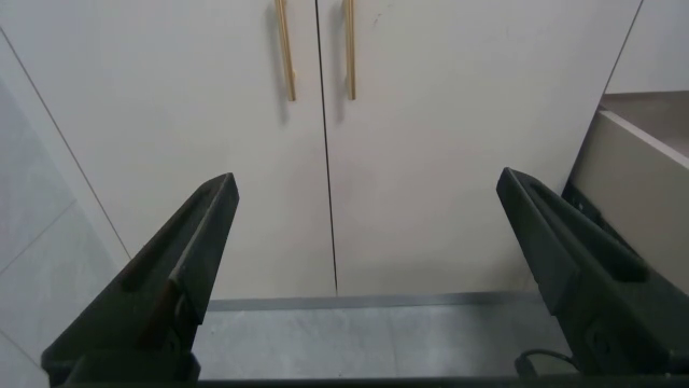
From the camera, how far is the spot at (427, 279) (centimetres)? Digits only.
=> 77.5
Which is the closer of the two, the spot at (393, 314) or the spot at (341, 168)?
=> spot at (341, 168)
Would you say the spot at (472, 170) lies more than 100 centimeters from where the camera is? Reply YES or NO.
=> NO
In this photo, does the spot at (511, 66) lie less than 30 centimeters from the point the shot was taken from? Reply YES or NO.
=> NO
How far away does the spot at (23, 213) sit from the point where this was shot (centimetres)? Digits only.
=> 50.0
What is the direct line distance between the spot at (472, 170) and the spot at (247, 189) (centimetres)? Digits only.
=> 38.5
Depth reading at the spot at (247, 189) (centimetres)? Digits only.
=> 60.1
